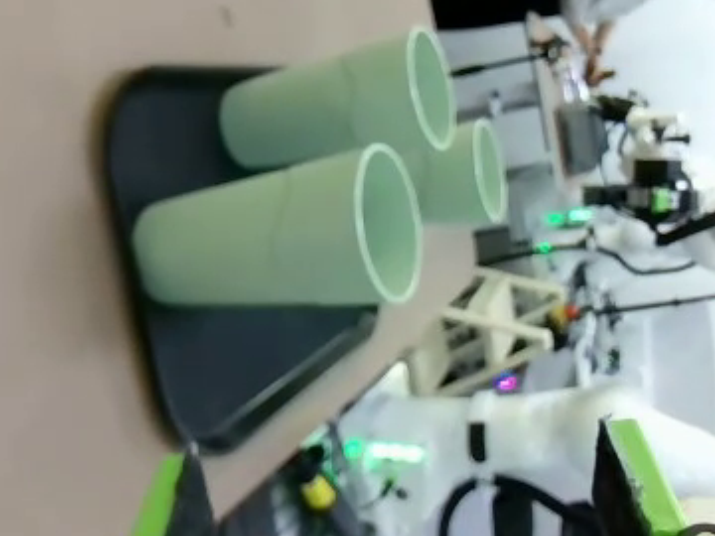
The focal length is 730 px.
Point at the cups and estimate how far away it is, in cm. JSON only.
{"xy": [285, 223], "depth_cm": 37.6}
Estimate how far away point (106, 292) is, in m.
0.41
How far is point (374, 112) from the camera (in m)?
0.47
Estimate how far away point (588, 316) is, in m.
2.66
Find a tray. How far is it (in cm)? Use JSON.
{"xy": [227, 370], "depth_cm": 50.0}
